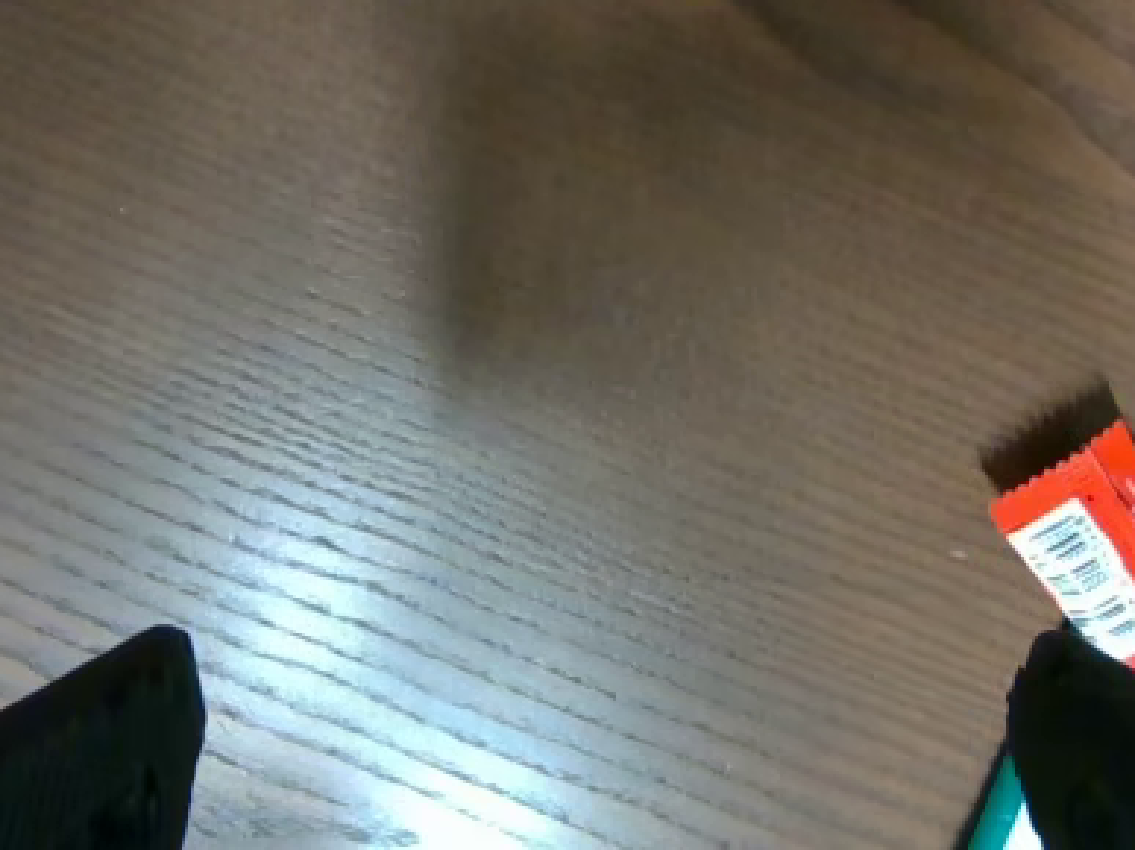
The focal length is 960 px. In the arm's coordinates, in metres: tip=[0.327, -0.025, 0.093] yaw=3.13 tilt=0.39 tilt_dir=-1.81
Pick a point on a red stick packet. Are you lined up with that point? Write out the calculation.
Red stick packet: at (1092, 526)
Going straight down, the gripper lands at: (551, 470)
Offset right in the picture ~ 0.107 m
Offset up in the picture ~ -0.008 m
Picture right, in the arm's axes = (cos(yaw), sin(yaw)) = (cos(3.13), sin(3.13)) = (-1.000, 0.012)
Picture up, in the arm's axes = (-sin(yaw), cos(yaw)) = (-0.012, -1.000)
Move = offset right * picture right + offset up * picture up = 0.107 * (-1.000, 0.012) + (-0.008) * (-0.012, -1.000) = (-0.107, 0.009) m
Goal = tip + move = (0.327, -0.025) + (-0.107, 0.009) = (0.220, -0.016) m
Distance to move = sqrt((-0.107)**2 + 0.009**2) = 0.107 m
Lined up (within 0.02 m)? 0.107 >= 0.02, so no
